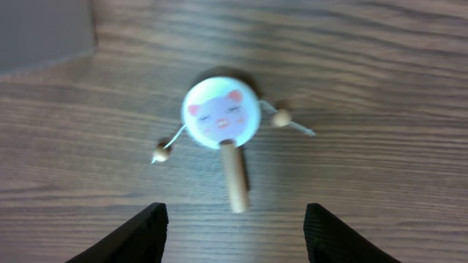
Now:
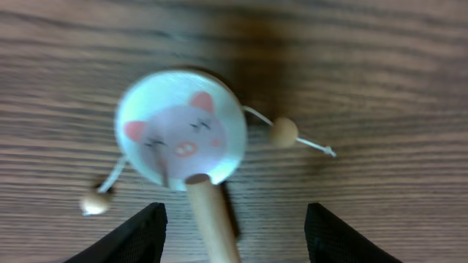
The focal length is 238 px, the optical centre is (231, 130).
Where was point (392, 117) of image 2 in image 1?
[351, 113]
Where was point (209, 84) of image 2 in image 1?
[241, 86]
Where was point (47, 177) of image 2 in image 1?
[132, 137]
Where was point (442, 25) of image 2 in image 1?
[378, 60]
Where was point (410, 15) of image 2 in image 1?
[360, 54]
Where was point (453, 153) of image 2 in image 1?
[391, 140]
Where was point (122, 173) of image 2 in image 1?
[179, 137]
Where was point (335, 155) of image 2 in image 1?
[314, 135]
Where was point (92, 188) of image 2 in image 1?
[158, 145]
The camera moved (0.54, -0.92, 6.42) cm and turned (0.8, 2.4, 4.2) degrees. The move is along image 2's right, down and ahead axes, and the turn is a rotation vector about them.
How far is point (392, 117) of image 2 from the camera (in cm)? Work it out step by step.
Match in image 1: (351, 113)
Lens distortion: small
With the camera's turn undone = (351, 113) rotated by (-0.8, -2.4, -4.2) degrees = (337, 108)
Disparity in x = 337 − 392 = -55 px
Pixels from centre = 337 − 231 = 106 px
Depth = (focal length × move right − pixels from centre × move ahead) ÷ disparity = (238 × 0.54 − 106 × 6.42) ÷ (-55) = (128.52 − 680.52) ÷ (-55) = -552 ÷ (-55) = 10.0 cm
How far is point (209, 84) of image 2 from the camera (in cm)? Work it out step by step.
Match in image 1: (241, 86)
Lens distortion: small
With the camera's turn undone = (241, 86) rotated by (-0.8, -2.4, -4.2) degrees = (228, 89)
Disparity in x = 228 − 209 = 19 px
Pixels from centre = 228 − 231 = -3 px
Depth = (focal length × move right − pixels from centre × move ahead) ÷ disparity = (238 × 0.54 − (-3) × 6.42) ÷ 19 = (128.52 − (-19.26)) ÷ 19 = 147.78 ÷ 19 = 7.8 cm
